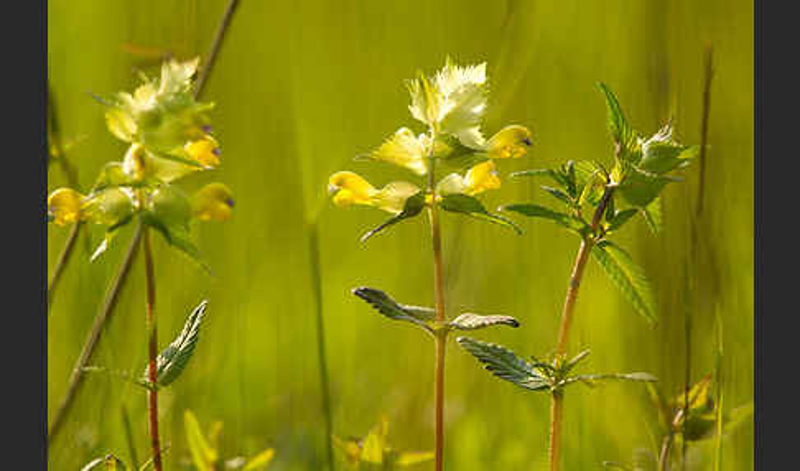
The distance between the camera and the leaf pair at pixel x=537, y=368 comes out to 327 millimetres.
The depth at the green leaf at pixel x=504, y=364 is 317 millimetres.
By my estimate, the yellow flower at pixel x=367, y=193 is 329 millimetres from the camera.
